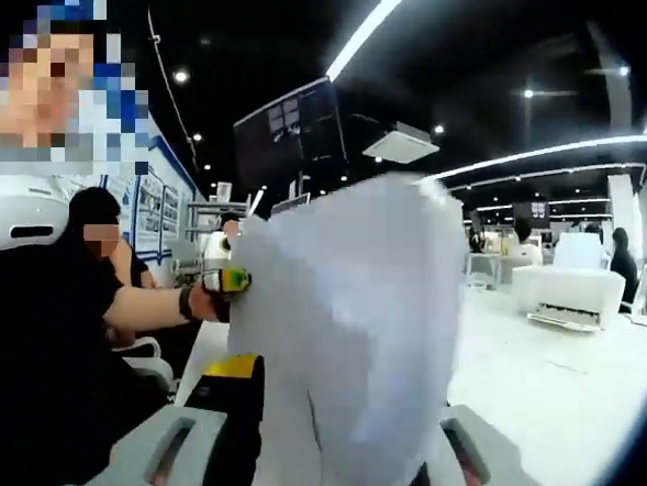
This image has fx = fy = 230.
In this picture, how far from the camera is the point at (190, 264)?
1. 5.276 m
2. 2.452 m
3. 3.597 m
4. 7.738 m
3
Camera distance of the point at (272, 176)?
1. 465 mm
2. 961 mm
2
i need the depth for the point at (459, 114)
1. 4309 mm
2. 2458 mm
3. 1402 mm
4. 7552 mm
2
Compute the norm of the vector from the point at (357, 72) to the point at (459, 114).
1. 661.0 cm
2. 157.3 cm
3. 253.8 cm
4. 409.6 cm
2
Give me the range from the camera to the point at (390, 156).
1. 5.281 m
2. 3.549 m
2
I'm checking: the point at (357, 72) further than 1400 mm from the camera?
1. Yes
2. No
1
